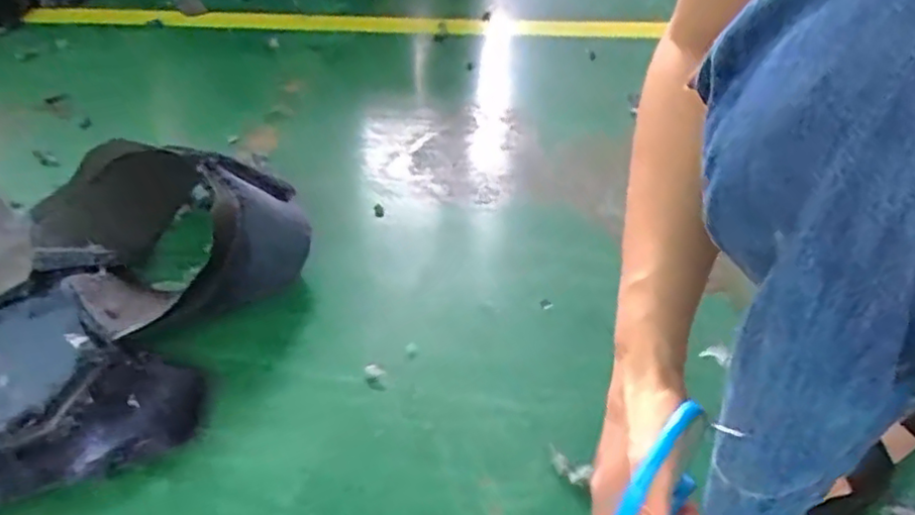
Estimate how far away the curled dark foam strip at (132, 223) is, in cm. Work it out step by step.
Endpoints: (31, 237), (310, 237)
True span ≈ 25.9 cm
Apparent span = 310 − 31 = 279 px
Focal length ≈ 650 px
Depth = focal length × true span / apparent span = 650 × 25.9 / 279 = 60.3 cm
